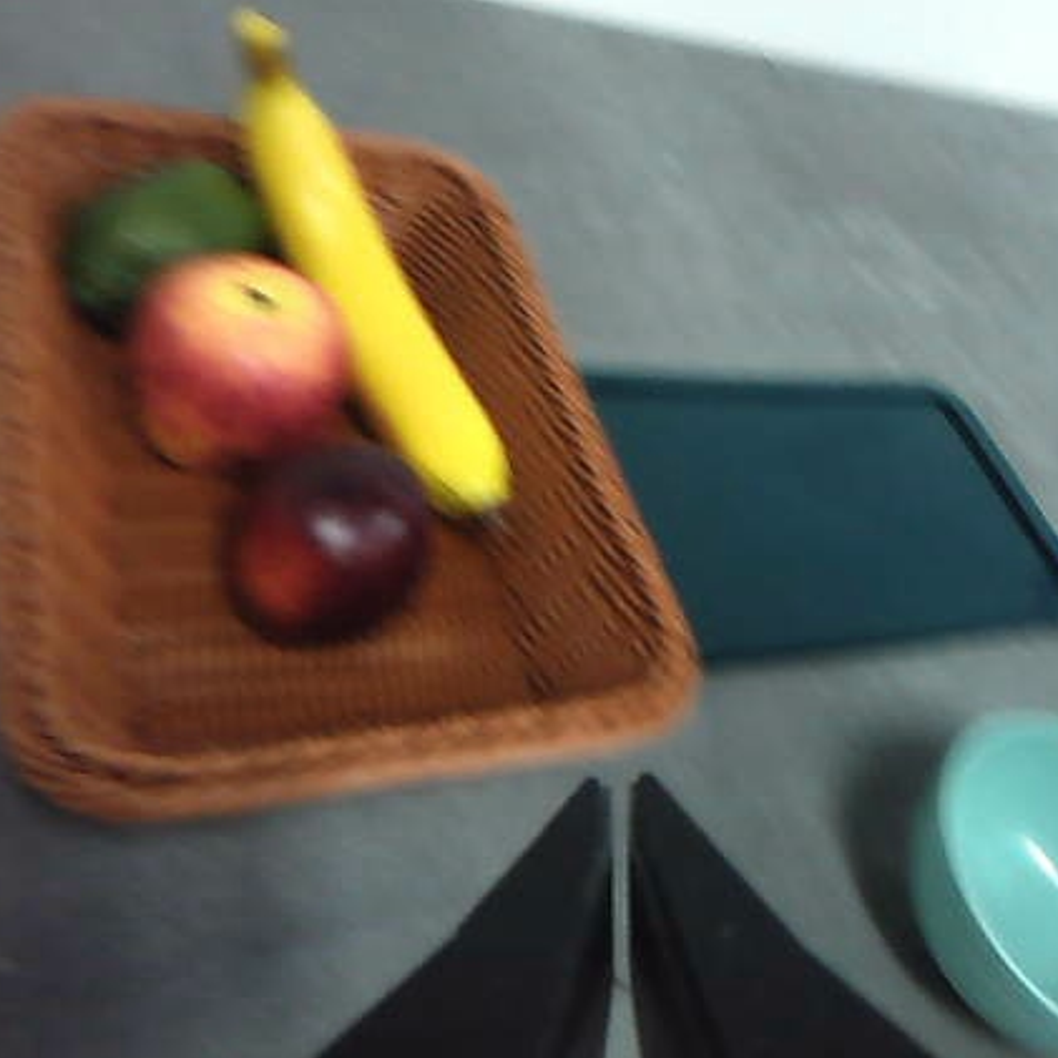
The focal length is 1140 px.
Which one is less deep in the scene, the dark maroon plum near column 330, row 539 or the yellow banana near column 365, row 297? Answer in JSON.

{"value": "dark maroon plum"}

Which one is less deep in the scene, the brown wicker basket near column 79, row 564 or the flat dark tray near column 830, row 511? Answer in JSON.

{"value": "brown wicker basket"}

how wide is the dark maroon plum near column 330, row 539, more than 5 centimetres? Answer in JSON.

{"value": true}

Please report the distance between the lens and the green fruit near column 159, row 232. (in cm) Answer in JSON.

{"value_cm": 39.6}

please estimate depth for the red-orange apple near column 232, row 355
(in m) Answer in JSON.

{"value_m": 0.359}

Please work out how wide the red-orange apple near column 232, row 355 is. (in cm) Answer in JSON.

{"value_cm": 6.7}

